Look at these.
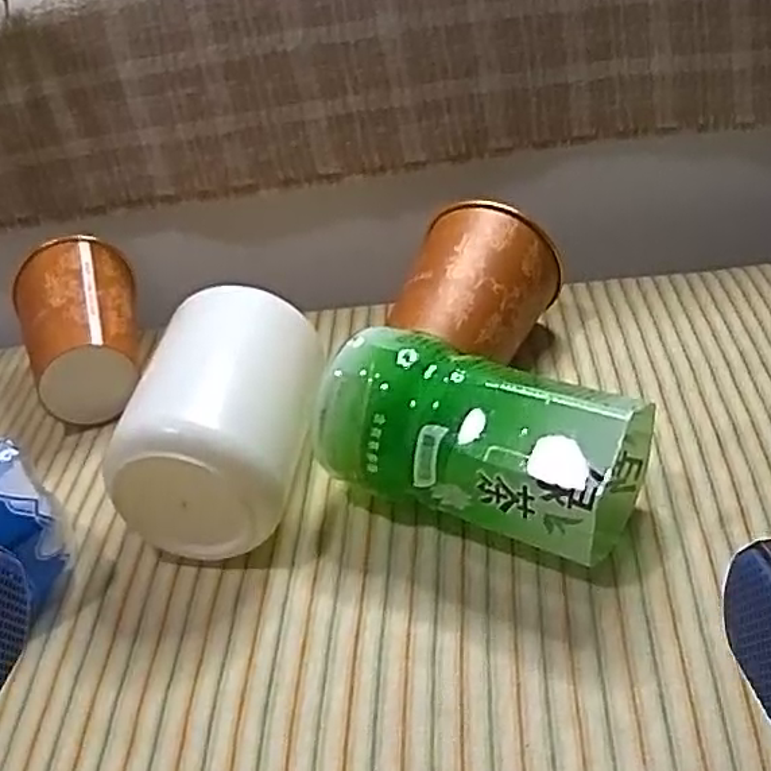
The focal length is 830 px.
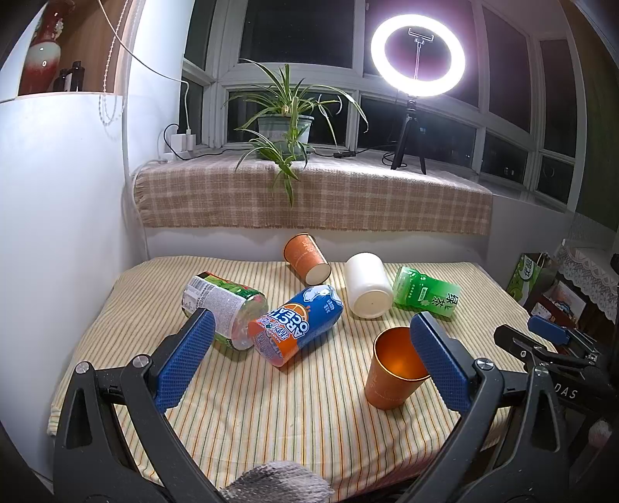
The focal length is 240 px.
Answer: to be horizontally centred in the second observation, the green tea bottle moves left.
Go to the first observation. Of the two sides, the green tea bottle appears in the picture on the right.
